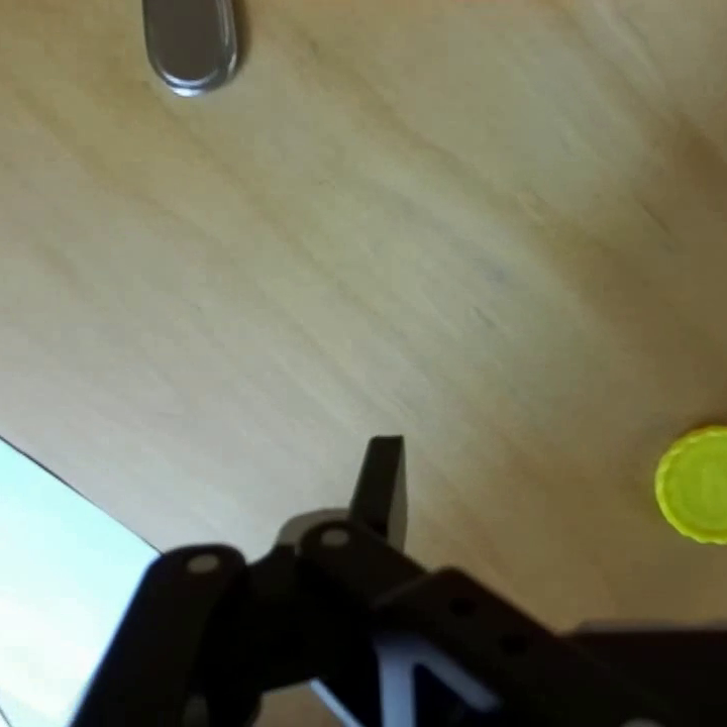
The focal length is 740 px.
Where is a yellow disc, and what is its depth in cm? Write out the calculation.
Position in the image: (720, 485)
Edges: (718, 425), (718, 544)
Span in pixels = 544 - 425 = 119 px
True span ≈ 3.2 cm
Distance from the camera = focal length × true span / span in pixels = 740 × 3.2 / 119 = 19.9 cm
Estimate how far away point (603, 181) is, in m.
0.184
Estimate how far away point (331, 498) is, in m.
0.212
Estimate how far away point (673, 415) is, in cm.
19.6
